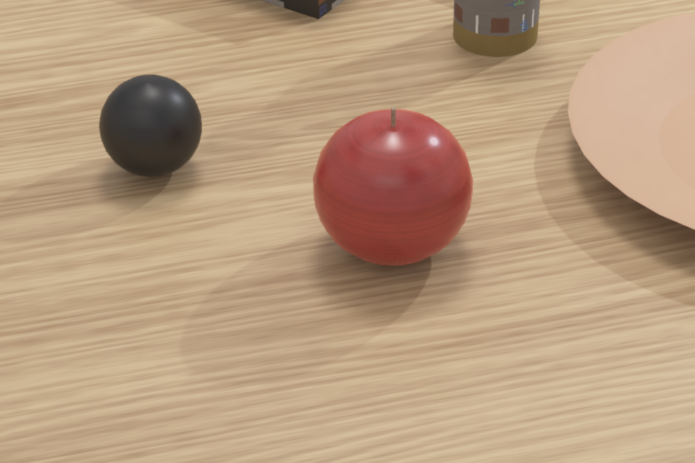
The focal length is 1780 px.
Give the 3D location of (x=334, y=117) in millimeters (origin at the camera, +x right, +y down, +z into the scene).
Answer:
(-7, -67, 1045)

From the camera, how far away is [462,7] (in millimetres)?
1090

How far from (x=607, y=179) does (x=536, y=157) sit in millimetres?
68

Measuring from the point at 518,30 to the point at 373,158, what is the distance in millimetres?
239

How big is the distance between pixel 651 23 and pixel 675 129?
0.089 metres

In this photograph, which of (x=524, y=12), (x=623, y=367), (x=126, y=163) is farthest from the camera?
(x=524, y=12)

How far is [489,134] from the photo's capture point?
102.9 centimetres

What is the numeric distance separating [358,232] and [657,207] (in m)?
0.162

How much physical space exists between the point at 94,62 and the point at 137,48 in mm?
30

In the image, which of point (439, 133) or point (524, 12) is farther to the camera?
point (524, 12)

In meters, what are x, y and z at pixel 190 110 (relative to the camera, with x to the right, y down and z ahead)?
(-0.086, -0.066, 0.974)

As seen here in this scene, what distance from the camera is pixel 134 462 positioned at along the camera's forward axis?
81.6 cm

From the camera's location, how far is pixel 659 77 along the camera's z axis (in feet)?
3.469

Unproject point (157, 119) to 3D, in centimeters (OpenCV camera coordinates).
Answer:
(-10.2, -6.1, 96.0)

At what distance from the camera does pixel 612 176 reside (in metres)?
0.955

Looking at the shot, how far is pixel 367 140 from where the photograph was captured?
89.3 centimetres

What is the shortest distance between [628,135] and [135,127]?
27.8 centimetres

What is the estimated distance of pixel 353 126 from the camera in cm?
90.7

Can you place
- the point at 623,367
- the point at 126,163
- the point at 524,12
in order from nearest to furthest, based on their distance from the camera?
the point at 623,367 < the point at 126,163 < the point at 524,12

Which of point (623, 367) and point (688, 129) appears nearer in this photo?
point (623, 367)

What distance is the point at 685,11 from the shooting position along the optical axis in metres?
1.141

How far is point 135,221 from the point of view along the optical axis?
37.96 inches

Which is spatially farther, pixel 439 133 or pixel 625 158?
pixel 625 158
